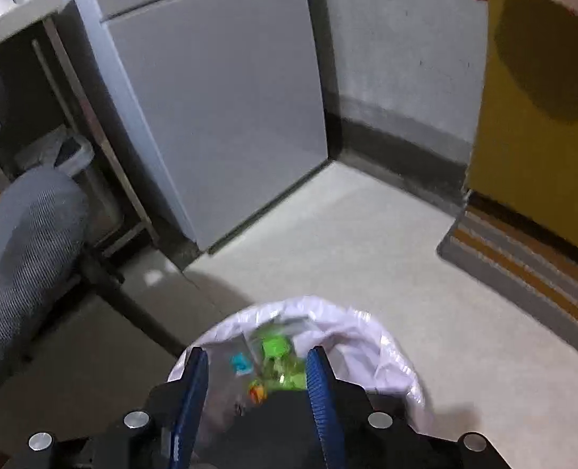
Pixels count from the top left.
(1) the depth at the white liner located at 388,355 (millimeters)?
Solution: ~303 millimeters
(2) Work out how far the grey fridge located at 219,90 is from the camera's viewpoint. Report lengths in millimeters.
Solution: ~625 millimeters
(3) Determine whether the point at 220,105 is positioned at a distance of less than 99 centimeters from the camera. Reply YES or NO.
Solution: YES
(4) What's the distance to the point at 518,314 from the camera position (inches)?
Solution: ~23.4 inches
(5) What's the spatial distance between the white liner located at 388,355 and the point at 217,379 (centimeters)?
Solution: ~20.2 centimeters
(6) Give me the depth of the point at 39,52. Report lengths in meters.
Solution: ~0.646 meters
